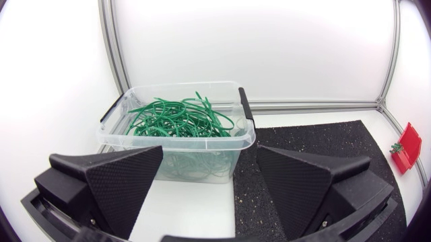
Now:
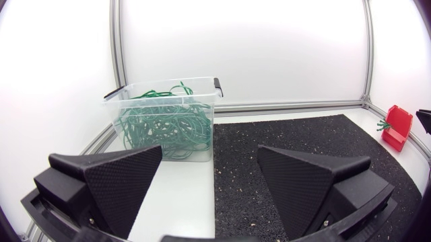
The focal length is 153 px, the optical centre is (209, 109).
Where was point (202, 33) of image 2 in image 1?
[218, 18]
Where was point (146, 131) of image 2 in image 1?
hidden
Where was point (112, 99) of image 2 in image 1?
[111, 117]
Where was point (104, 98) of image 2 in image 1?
[101, 122]
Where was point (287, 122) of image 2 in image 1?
[308, 129]
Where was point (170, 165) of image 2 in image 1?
[187, 186]
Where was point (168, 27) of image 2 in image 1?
[174, 9]
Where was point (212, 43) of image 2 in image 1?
[231, 30]
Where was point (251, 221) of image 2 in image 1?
out of view
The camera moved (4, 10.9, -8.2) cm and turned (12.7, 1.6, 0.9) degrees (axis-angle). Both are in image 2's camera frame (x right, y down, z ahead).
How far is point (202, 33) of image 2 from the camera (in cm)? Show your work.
Same point in image 1: (218, 18)
Lens distortion: too large to triangulate
Estimated depth ≈ 52.7 cm
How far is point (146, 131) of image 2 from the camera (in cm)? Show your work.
Same point in image 1: hidden, so can't triangulate
Estimated depth ≈ 32.6 cm
